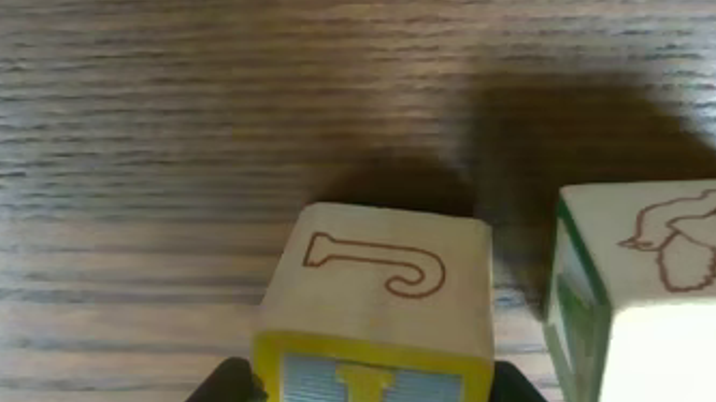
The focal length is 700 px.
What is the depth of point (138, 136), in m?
0.107
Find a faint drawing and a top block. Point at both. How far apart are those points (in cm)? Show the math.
Faint drawing: at (702, 241), depth ≈ 9.4 cm
Top block: at (377, 323), depth ≈ 8.6 cm
Offset in the image plane ≈ 4.5 cm
Depth offset = 9.4 - 8.6 = 0.8 cm
Distance = √(offset in the image plane² + depth offset²) = √(4.5² + 0.8²) = 4.6 cm
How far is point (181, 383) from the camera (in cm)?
13.0
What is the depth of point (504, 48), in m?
0.101
